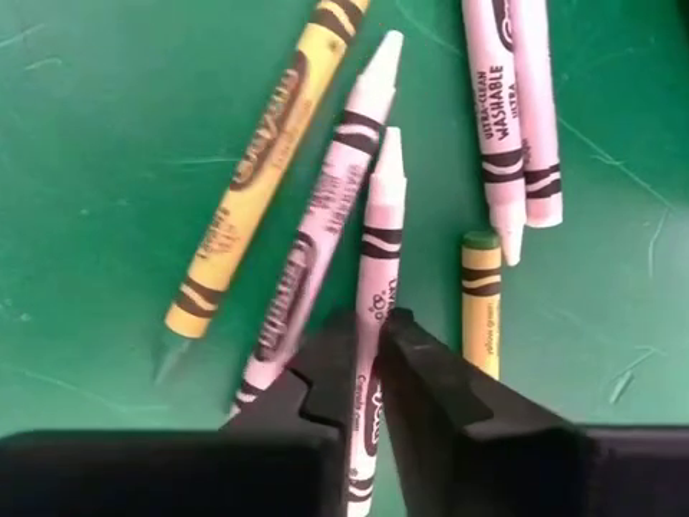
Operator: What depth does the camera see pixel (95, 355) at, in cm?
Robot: roughly 9.8 cm
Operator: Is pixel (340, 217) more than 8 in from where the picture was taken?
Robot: no
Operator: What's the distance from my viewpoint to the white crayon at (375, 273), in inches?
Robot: roughly 4.0 in
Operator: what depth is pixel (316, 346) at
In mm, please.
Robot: roughly 84 mm
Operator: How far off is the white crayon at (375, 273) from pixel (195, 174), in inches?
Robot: roughly 1.7 in
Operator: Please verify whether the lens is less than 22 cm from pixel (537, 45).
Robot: yes
